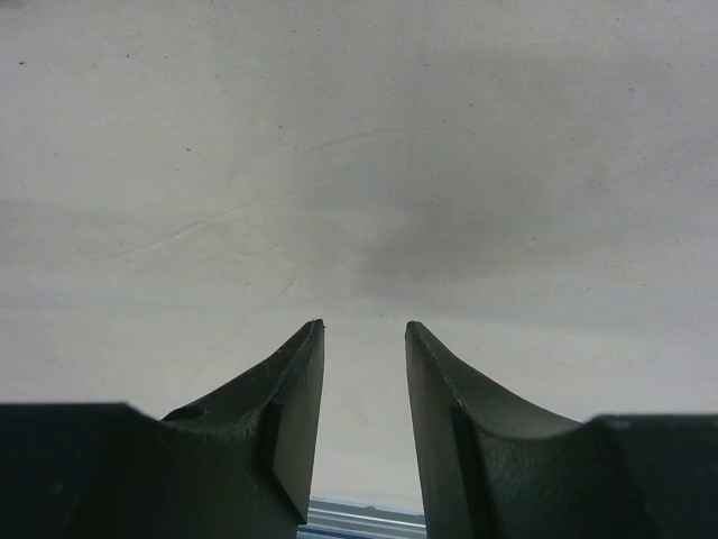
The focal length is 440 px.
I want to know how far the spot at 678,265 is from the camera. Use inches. 6 in
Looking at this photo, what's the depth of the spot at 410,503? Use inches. 14 in
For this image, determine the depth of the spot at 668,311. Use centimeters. 17 cm
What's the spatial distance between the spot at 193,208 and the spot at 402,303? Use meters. 0.09 m
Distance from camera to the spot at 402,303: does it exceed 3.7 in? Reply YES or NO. YES
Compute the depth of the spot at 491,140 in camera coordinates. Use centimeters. 13 cm
